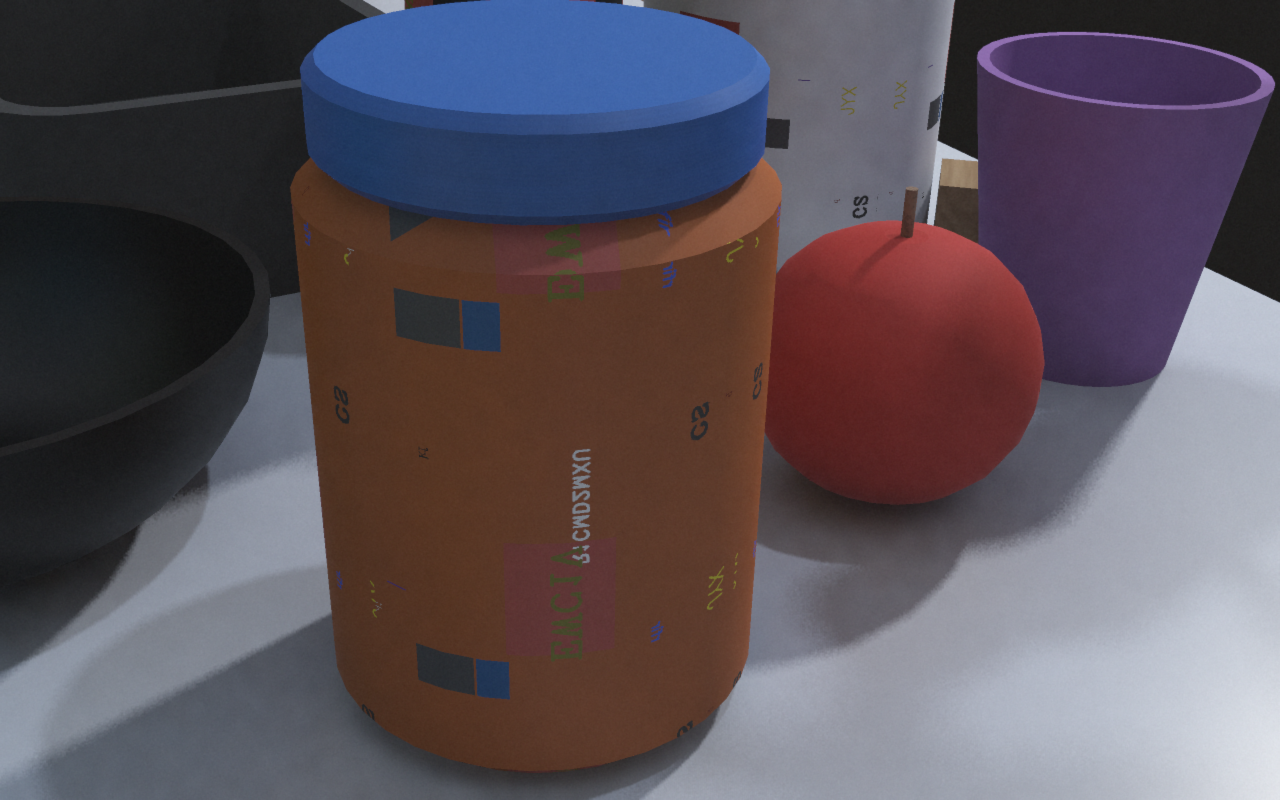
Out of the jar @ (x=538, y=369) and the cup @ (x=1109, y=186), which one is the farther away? The cup
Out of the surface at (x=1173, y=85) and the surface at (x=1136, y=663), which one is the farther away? The surface at (x=1173, y=85)
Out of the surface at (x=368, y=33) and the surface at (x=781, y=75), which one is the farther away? The surface at (x=781, y=75)
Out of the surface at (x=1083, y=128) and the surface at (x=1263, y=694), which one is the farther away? The surface at (x=1083, y=128)
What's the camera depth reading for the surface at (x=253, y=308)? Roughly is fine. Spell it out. Twenty-eight centimetres
